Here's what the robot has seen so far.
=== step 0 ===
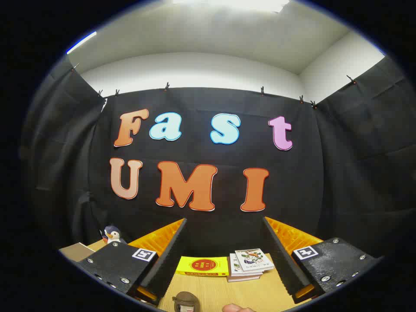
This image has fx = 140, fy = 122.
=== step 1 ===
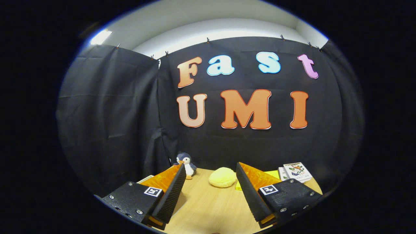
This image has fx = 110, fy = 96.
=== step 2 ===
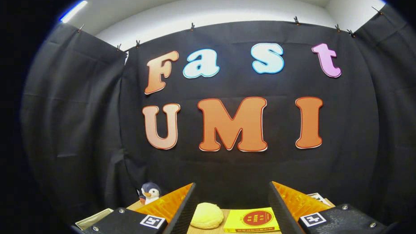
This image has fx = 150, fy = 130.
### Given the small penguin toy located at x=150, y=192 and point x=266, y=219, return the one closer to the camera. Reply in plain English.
Of the small penguin toy located at x=150, y=192 and point x=266, y=219, the camera is closer to point x=266, y=219.

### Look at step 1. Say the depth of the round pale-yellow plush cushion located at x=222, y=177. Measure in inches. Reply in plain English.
In camera coordinates, the round pale-yellow plush cushion located at x=222, y=177 has a depth of 20.6 in.

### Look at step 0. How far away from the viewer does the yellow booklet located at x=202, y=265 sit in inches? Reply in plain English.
The camera is separated from the yellow booklet located at x=202, y=265 by 20.1 in.

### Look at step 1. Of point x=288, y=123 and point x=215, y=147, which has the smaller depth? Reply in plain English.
Checking point x=288, y=123 against point x=215, y=147, the one with less depth is point x=288, y=123.

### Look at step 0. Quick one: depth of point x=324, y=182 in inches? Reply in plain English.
From the lens, point x=324, y=182 is about 31.3 in away.

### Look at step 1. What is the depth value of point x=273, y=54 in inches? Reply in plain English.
The distance between the lens and point x=273, y=54 is 23.4 in.

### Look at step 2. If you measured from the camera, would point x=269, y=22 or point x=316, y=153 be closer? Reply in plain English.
Measured from the camera, the closer of point x=269, y=22 and point x=316, y=153 is point x=316, y=153.

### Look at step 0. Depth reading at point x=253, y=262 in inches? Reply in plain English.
The distance between the lens and point x=253, y=262 is 19.0 in.

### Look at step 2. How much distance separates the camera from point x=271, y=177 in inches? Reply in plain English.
Point x=271, y=177 appears at a camera distance of 26.4 in.

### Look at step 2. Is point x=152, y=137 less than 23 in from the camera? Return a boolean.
false

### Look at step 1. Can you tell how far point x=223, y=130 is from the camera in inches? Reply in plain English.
The camera sees point x=223, y=130 at a depth of 32.2 in.

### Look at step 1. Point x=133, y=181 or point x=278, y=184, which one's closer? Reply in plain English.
Out of point x=278, y=184 and point x=133, y=181, closest to the camera is point x=278, y=184.

